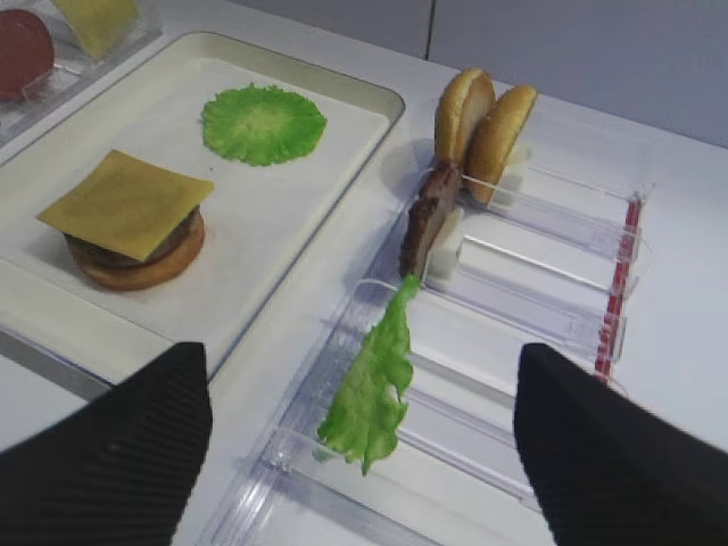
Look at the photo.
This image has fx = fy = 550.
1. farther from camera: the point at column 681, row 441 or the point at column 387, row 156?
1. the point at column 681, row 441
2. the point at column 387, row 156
2. the point at column 387, row 156
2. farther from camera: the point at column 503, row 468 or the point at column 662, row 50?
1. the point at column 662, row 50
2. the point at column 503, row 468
1. the point at column 662, row 50
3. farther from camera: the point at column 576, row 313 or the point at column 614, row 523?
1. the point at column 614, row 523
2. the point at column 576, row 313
2. the point at column 576, row 313
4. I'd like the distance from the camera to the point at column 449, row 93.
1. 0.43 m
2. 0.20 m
1. 0.43 m
